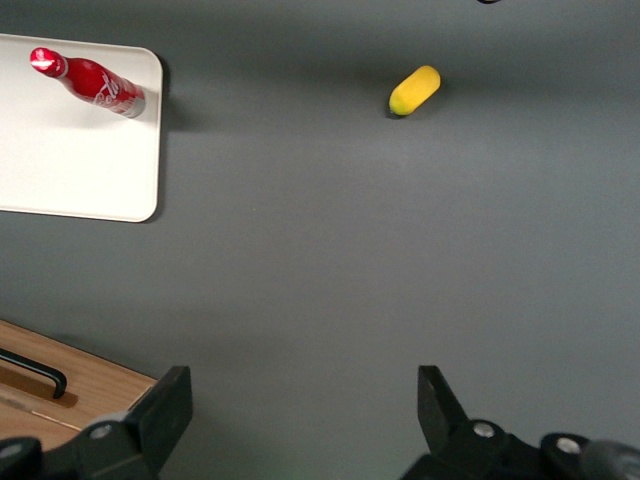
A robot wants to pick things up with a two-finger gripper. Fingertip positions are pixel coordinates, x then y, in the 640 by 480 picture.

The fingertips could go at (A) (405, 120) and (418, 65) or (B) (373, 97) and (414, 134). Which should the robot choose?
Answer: A

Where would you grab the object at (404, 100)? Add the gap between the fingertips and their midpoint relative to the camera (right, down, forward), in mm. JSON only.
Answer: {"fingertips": [[398, 78], [425, 109]], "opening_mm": 63, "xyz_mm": [132, -223, 584]}

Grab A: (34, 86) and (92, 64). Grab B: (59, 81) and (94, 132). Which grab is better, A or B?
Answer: A

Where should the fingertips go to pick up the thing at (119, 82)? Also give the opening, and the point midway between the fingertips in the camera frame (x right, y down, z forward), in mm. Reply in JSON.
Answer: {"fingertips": [[54, 99], [75, 41]], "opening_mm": 72, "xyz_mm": [-303, -198, 445]}

